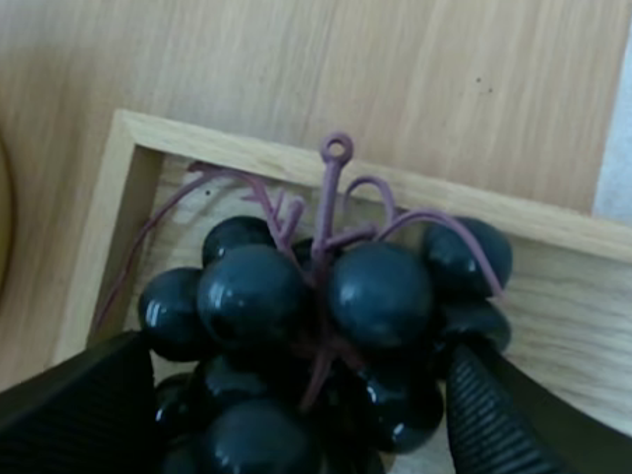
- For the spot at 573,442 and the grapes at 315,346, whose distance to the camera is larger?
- The grapes at 315,346.
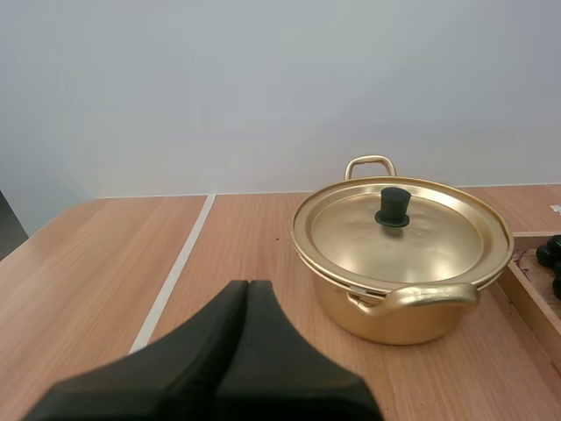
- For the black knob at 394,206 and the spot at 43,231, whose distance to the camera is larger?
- The spot at 43,231.
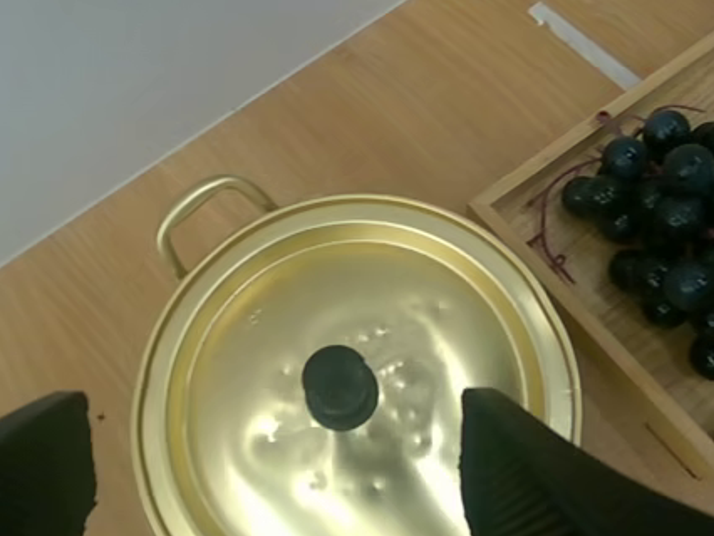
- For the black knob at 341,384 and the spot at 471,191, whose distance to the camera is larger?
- The spot at 471,191.
